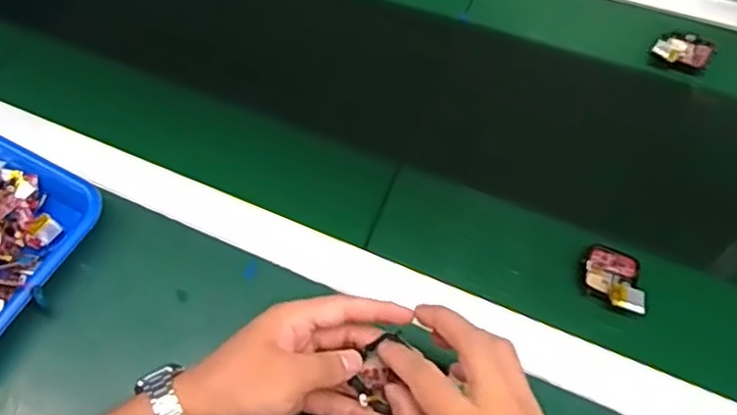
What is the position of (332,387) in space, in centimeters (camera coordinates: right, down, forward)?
(-2.7, 11.5, 43.4)

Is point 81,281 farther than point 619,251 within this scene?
No

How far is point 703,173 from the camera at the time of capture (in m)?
0.772

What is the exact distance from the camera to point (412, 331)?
17.17 inches

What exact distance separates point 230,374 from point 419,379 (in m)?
0.108

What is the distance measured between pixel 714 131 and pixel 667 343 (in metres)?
0.324

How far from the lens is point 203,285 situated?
0.495 m

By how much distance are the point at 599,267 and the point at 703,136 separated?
299 mm

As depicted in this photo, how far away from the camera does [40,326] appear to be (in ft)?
1.465

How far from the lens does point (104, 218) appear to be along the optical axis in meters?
0.487

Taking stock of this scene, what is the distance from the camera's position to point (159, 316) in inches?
18.88

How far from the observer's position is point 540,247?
1.757 ft

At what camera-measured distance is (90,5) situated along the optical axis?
1.101m

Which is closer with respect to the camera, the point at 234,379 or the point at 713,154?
the point at 234,379

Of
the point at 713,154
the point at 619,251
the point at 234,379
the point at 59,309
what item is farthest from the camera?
the point at 713,154

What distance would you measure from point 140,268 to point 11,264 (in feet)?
0.330

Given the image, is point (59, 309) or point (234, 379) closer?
point (234, 379)

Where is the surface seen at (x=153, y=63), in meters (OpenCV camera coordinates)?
(-0.382, -0.254, 1.095)

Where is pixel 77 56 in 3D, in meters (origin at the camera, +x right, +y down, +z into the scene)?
(-0.309, -0.160, 0.643)

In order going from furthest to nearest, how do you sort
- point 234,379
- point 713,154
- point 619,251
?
point 713,154, point 619,251, point 234,379

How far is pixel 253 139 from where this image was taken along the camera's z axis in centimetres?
80.0

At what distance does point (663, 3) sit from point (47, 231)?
63.7 centimetres

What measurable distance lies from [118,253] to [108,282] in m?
0.023
